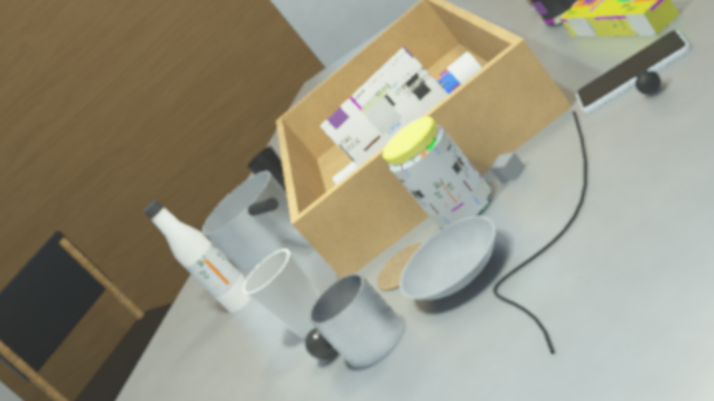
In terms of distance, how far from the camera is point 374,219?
1186 millimetres

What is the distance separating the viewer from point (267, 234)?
150.0cm

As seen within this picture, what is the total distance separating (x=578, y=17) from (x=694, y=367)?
2.457 ft

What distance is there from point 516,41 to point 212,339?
68.0 cm

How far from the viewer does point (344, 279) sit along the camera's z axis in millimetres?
1029

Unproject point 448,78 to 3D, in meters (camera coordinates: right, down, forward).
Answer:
(0.146, -0.197, 1.365)

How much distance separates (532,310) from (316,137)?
94.8 cm

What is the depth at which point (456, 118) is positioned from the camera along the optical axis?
1151 millimetres

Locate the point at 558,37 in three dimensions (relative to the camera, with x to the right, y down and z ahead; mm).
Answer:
(326, -264, 1394)

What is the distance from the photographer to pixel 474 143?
1.167 m

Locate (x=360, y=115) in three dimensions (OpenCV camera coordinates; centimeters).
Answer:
(0.4, -12.1, 119.5)

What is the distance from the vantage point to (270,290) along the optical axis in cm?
110.2

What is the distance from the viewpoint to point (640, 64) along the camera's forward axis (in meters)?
1.113

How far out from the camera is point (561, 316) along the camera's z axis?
82.7 centimetres

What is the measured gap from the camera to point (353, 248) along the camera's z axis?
1.197 metres

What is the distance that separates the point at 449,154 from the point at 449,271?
0.153 metres

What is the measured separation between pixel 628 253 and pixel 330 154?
0.954 metres
